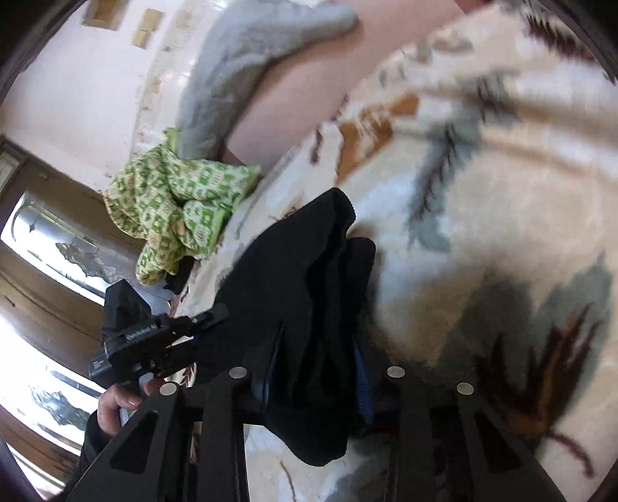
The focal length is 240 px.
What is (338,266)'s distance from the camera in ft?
0.448

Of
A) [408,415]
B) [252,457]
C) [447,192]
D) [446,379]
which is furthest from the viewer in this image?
[252,457]

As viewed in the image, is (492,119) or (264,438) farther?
(264,438)

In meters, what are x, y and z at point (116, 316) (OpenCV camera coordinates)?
(-0.207, 0.052, 0.180)

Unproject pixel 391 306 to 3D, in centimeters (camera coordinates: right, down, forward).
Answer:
(4.4, 2.3, 13.0)

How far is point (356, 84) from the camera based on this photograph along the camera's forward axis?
342 millimetres

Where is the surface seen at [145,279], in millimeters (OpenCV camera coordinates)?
(-634, 52, 729)

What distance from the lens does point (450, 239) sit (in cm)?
11.5

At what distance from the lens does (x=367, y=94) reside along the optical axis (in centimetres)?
27.8

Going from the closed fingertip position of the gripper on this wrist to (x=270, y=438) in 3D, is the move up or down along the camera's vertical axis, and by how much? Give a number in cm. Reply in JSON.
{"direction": "down", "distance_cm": 10.5}

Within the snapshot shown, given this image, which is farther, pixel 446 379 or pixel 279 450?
pixel 279 450

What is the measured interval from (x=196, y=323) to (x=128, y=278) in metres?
1.229

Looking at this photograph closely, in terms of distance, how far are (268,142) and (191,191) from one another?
0.768ft

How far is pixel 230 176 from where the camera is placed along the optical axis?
1.611 feet

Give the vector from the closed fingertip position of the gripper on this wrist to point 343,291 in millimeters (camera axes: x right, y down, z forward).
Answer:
(15, -23, -1)

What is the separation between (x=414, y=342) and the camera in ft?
0.356

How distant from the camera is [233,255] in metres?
0.421

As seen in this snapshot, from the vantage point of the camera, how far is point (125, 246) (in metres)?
1.043

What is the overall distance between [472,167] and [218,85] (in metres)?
0.485

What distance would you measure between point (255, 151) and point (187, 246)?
33.6 cm

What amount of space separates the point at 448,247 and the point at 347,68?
0.407m

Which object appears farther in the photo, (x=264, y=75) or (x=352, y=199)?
(x=264, y=75)

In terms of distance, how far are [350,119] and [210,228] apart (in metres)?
0.417

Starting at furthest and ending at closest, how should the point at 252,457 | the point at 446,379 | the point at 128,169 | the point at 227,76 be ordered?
the point at 128,169 > the point at 227,76 > the point at 252,457 > the point at 446,379

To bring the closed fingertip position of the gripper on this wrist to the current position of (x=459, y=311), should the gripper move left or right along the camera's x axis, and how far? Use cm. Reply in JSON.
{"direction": "right", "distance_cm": 6.7}

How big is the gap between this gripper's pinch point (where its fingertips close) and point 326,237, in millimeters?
55

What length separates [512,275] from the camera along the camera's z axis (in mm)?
80
